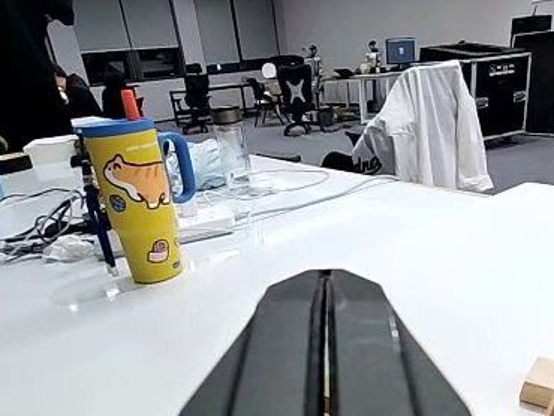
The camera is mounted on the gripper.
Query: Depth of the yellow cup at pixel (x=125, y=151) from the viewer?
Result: approximately 0.542 m
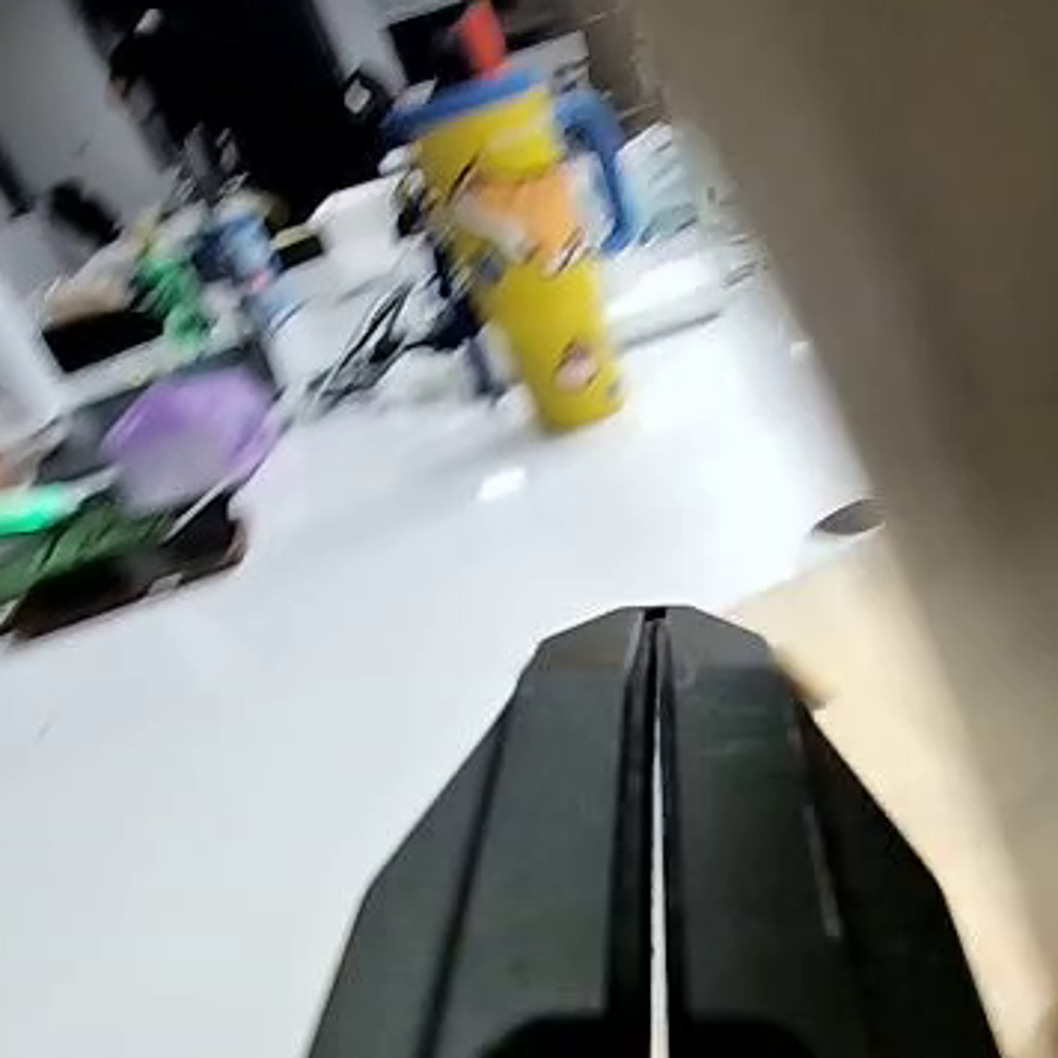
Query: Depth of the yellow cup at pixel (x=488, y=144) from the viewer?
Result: approximately 0.507 m
